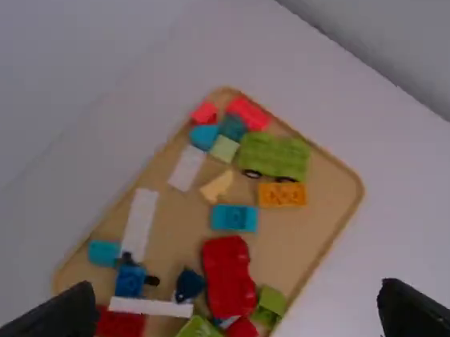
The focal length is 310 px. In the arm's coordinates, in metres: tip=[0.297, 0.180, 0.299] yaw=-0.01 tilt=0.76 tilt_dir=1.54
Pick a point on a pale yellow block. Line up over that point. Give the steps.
Pale yellow block: at (215, 188)
Going straight down, the gripper lands at: (233, 286)
Error right in the image: about -0.022 m
Error up in the image: about 0.122 m
Image right, in the arm's axes = (cos(yaw), sin(yaw)) = (cos(-0.01), sin(-0.01)) = (1.000, -0.010)
Image up, in the arm's axes = (-sin(yaw), cos(yaw)) = (0.010, 1.000)
Move = error right * image right + error up * image up = -0.022 * (1.000, -0.010) + 0.122 * (0.010, 1.000) = (-0.021, 0.122) m
New position = tip + move = (0.297, 0.180) + (-0.021, 0.122) = (0.276, 0.302) m
Length of the move = sqrt((-0.021)^2 + 0.122^2) = 0.124 m
Lined up before moving (within 0.02 m)? 0.124 >= 0.02, so no
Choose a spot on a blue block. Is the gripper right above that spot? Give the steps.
Blue block: at (103, 252)
Going straight down, the gripper lands at: (233, 286)
Error right in the image: about -0.162 m
Error up in the image: about 0.039 m
Image right, in the arm's axes = (cos(yaw), sin(yaw)) = (cos(-0.01), sin(-0.01)) = (1.000, -0.010)
Image up, in the arm's axes = (-sin(yaw), cos(yaw)) = (0.010, 1.000)
Move = error right * image right + error up * image up = -0.162 * (1.000, -0.010) + 0.039 * (0.010, 1.000) = (-0.162, 0.041) m
New position = tip + move = (0.297, 0.180) + (-0.162, 0.041) = (0.135, 0.221) m
Length of the move = sqrt((-0.162)^2 + 0.041^2) = 0.167 m
Lined up (within 0.02 m)? 0.167 >= 0.02, so no
